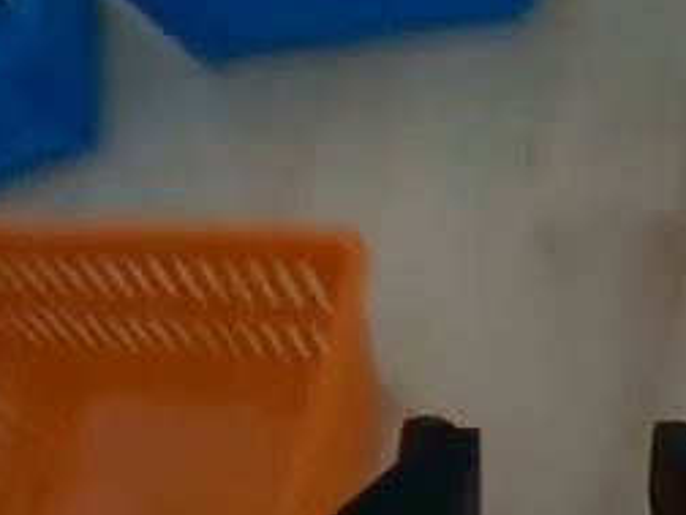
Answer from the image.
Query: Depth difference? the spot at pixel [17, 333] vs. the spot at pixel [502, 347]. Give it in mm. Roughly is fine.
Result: 40 millimeters.
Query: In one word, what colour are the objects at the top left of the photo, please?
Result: Blue
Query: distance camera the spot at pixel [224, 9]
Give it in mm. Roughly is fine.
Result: 319 millimeters.
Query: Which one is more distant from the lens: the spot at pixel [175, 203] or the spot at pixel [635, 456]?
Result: The spot at pixel [175, 203].
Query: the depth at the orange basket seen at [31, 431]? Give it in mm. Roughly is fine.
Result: 273 millimeters.
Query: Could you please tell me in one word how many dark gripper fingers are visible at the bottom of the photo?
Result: Two
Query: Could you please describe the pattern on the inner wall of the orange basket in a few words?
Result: Rows of slanted slots
